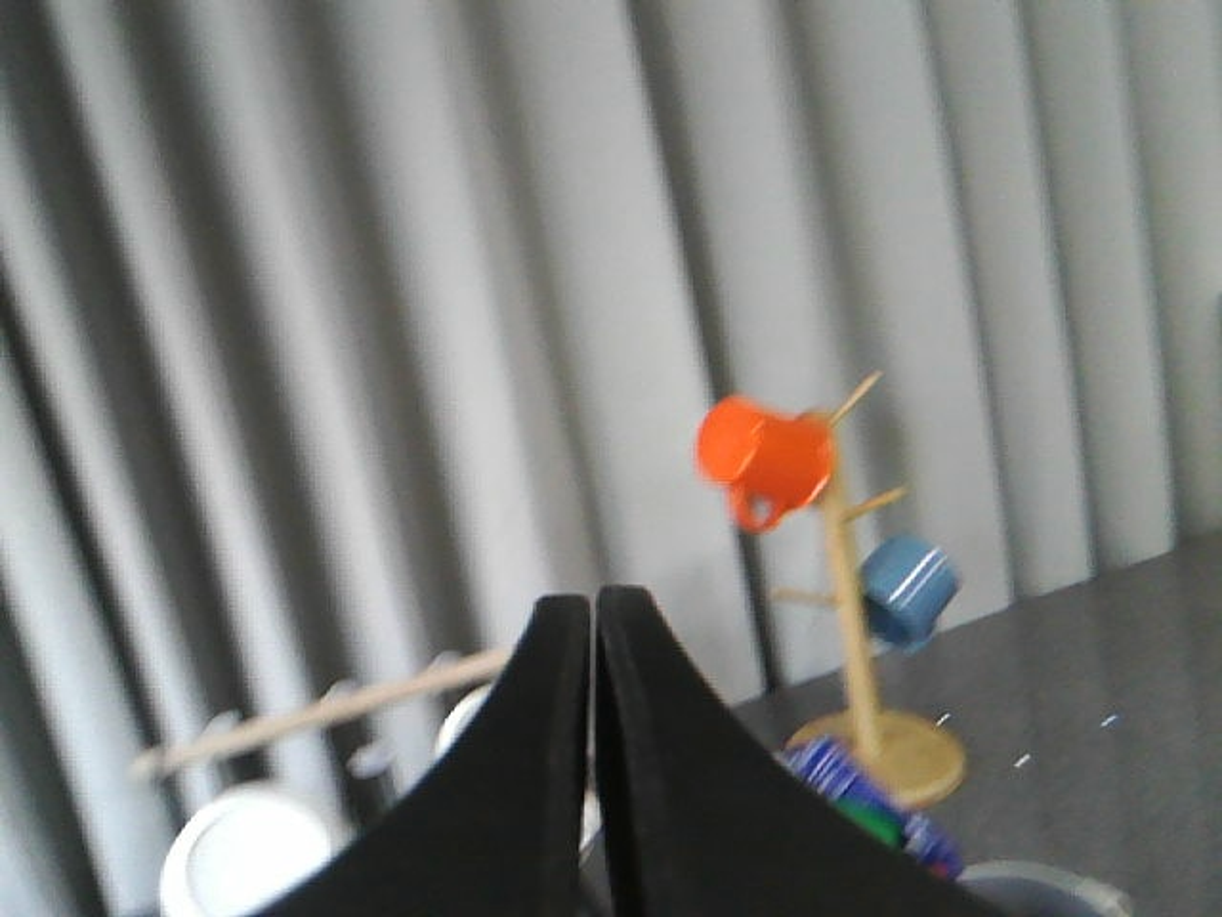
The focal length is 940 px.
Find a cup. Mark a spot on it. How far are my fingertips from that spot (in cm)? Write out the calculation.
Where the fingertips would meet: pixel (608, 687), depth ≈ 11.6 cm
Cup: pixel (774, 459), depth ≈ 60.3 cm
Ahead = object depth - fingertip depth = 60.3 - 11.6 = 48.7 cm
Right of the fingertips ≈ 10.5 cm
Down from the fingertips ≈ -0.8 cm
Distance = √(ahead² + right² + down²) = √(48.7² + 10.5² + (-0.8)²) = 49.8 cm
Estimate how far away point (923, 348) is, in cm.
85.8
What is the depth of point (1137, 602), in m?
0.96
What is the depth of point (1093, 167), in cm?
88.8
